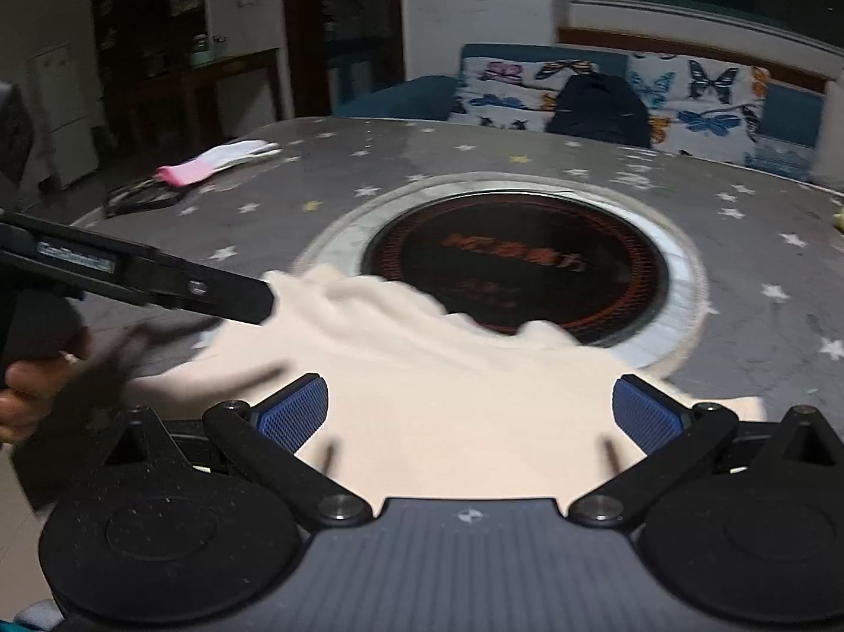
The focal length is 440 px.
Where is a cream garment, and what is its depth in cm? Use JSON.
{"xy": [441, 405], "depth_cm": 19.7}
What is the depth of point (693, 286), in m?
0.290
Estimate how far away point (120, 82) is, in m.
2.946
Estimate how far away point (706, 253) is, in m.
0.327
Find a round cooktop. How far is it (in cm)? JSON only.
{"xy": [507, 260], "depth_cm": 33.1}
